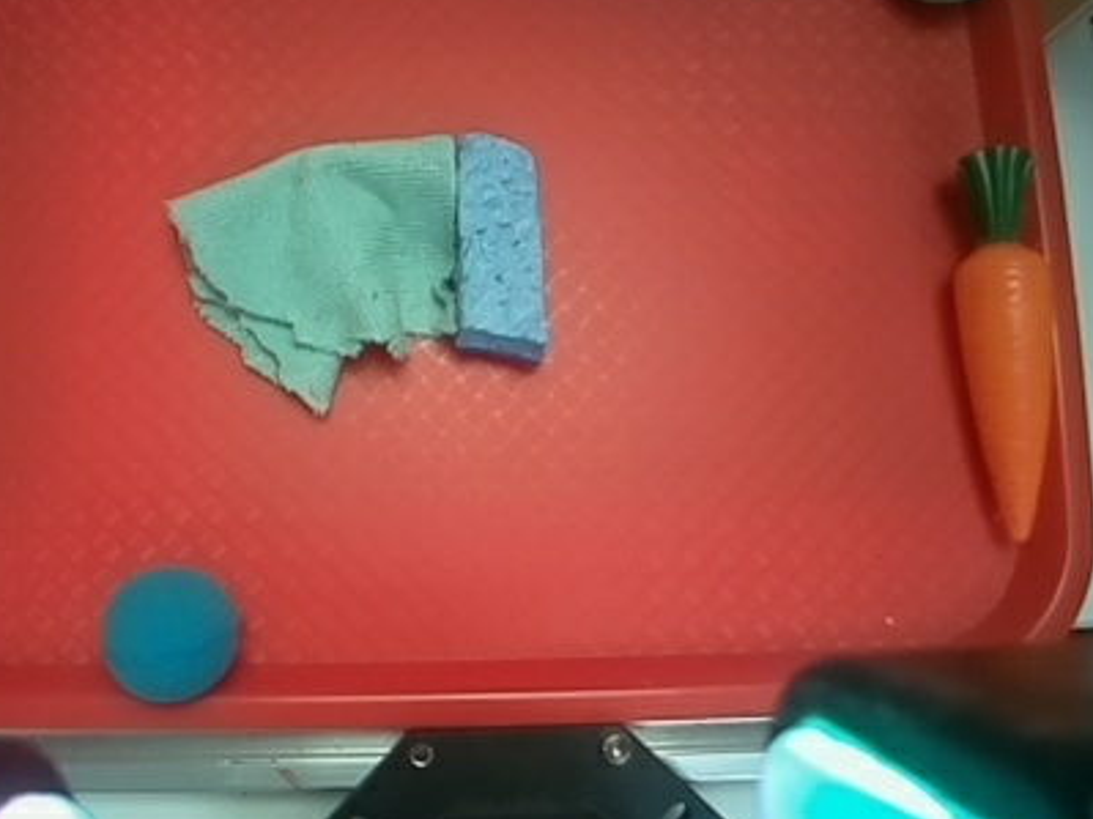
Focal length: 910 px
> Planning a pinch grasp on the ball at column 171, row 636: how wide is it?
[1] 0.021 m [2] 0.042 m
2
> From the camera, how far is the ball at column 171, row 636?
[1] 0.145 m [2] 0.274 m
2
